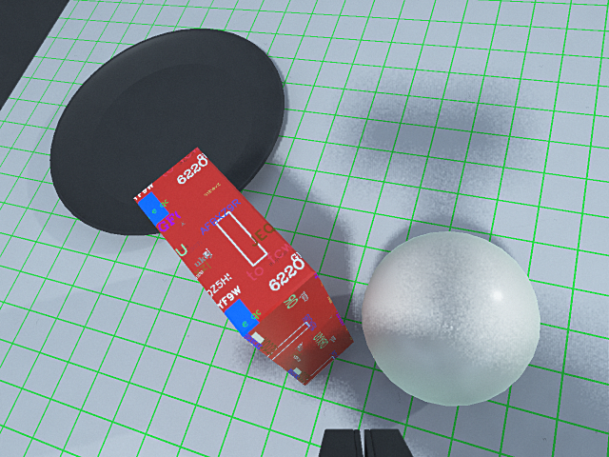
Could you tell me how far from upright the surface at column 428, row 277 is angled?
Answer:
78 degrees
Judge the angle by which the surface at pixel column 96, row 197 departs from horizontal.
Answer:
19 degrees
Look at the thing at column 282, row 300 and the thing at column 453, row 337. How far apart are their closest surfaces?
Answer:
0.8cm
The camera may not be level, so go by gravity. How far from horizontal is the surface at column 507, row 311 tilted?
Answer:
37 degrees
